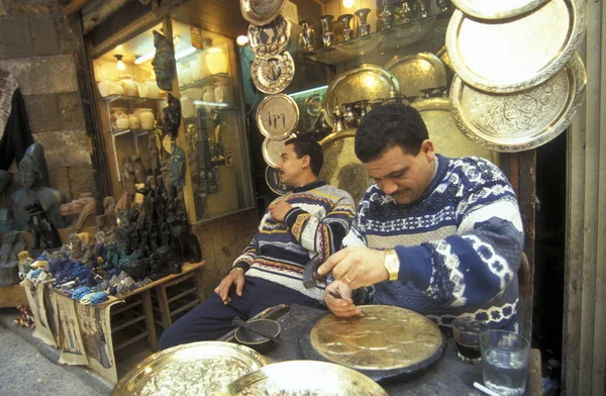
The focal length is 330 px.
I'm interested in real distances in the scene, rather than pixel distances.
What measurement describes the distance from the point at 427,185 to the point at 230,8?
3395 millimetres

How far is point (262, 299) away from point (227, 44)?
3.30 metres

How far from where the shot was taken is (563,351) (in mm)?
2037

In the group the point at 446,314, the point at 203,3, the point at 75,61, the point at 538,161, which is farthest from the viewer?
the point at 75,61

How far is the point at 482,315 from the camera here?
4.28ft

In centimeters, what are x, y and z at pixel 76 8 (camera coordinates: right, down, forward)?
(-316, -264, 456)

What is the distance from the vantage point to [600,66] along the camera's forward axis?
173 centimetres

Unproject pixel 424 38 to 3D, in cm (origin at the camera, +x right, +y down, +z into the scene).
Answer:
(99, -129, 265)

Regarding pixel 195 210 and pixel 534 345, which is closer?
pixel 534 345

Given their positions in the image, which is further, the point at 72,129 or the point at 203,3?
the point at 72,129

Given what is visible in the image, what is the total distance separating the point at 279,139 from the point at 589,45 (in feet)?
7.00

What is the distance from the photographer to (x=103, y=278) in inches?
121

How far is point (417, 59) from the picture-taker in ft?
8.55

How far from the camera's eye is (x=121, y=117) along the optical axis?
15.7ft

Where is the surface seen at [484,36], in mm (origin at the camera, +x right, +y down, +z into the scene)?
(1057, -939, 1908)

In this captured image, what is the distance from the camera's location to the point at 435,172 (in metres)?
1.43

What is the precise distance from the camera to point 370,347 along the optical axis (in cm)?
102

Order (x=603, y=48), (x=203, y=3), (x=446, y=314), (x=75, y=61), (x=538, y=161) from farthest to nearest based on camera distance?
1. (x=75, y=61)
2. (x=203, y=3)
3. (x=538, y=161)
4. (x=603, y=48)
5. (x=446, y=314)

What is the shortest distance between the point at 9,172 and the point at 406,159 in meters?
6.26

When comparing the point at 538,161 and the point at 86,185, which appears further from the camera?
the point at 86,185

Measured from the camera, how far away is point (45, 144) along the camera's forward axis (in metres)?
5.06

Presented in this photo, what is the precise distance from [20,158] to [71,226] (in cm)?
151

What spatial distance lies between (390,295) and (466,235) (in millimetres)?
572
